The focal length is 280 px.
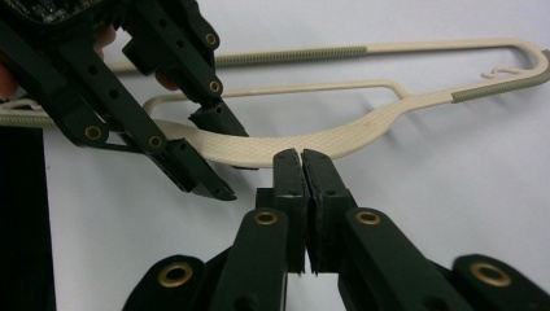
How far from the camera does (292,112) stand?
192mm

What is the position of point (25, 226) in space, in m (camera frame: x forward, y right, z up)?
(0.154, -0.137, -0.039)

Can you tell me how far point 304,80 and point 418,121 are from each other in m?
0.083

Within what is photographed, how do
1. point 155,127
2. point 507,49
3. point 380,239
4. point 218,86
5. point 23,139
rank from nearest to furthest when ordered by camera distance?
point 380,239 < point 155,127 < point 218,86 < point 23,139 < point 507,49

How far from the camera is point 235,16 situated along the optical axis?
0.797 feet

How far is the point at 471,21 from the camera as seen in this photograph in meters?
0.240

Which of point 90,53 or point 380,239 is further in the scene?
point 90,53

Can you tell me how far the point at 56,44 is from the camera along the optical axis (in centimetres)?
9.7

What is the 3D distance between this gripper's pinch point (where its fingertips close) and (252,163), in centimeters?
1.8

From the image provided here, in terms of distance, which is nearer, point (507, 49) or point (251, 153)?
point (251, 153)

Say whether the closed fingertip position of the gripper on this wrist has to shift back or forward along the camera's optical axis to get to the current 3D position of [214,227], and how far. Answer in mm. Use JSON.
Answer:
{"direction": "forward", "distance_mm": 41}

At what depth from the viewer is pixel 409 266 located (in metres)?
0.053

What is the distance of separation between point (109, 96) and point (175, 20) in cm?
5.1

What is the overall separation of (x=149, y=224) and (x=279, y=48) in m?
0.158

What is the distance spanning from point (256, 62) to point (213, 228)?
0.128m

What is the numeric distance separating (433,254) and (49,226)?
0.682ft

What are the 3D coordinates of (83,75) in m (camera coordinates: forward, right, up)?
(0.101, -0.069, 0.029)

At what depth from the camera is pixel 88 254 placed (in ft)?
0.479

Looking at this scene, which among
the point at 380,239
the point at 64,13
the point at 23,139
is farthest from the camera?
the point at 23,139

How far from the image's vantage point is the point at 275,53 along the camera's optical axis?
0.215 meters

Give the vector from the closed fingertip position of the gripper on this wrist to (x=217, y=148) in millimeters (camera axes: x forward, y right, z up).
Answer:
(5, -33, 9)

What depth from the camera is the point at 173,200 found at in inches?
6.35

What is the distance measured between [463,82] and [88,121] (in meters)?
0.236

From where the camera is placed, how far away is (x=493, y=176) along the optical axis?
0.554 feet

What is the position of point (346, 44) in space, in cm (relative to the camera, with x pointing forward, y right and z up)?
(22.5, 5.8, 8.9)

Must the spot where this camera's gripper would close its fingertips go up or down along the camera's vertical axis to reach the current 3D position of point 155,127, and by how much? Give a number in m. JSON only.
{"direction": "up", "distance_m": 0.018}

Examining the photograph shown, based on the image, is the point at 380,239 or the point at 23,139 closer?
the point at 380,239
